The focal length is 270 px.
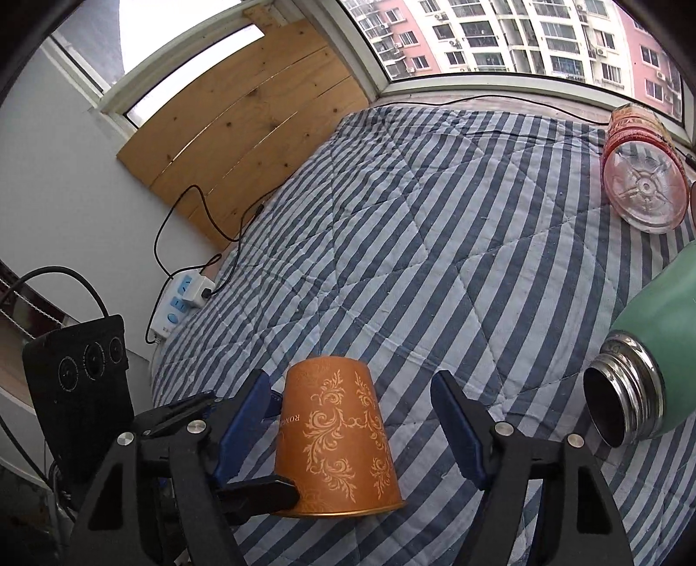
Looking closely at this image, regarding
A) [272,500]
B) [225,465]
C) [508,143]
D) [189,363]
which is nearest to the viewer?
[225,465]

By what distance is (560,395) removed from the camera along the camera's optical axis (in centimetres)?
11.1

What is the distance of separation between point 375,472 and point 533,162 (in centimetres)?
28.7

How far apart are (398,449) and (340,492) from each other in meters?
0.062

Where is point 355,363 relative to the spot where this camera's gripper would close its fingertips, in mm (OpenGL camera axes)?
(3, 2, -19)

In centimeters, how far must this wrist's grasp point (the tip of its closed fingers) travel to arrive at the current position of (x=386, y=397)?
5.1

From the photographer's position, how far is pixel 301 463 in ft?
0.348

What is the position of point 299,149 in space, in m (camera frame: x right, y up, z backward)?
(-0.094, 0.289, -0.446)

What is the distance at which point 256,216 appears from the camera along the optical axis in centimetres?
43.2

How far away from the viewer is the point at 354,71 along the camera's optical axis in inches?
16.87

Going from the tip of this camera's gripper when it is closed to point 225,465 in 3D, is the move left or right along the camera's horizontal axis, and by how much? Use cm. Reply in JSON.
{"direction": "left", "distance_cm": 3.8}

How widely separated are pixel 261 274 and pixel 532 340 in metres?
0.285

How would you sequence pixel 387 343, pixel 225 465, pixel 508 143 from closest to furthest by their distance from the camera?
1. pixel 225 465
2. pixel 387 343
3. pixel 508 143

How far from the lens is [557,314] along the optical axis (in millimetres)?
133

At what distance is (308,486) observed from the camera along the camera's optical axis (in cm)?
9.7

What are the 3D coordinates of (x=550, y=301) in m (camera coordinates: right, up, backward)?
(0.131, 0.001, -0.139)

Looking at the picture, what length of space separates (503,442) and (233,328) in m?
0.285

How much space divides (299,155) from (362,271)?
0.354 meters

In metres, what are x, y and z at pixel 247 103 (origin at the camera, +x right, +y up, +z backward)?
(-0.176, 0.346, -0.349)

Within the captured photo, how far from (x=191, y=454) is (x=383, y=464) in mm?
88

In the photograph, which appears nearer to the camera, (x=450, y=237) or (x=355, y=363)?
(x=355, y=363)

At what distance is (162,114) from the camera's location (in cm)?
27.0

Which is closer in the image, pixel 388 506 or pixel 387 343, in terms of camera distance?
pixel 388 506

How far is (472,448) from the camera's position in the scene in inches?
2.64

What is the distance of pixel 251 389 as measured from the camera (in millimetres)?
97

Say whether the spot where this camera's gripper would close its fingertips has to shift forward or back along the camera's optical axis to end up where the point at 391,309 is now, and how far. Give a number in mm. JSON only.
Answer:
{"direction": "forward", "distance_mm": 69}

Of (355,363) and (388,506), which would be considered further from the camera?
(355,363)
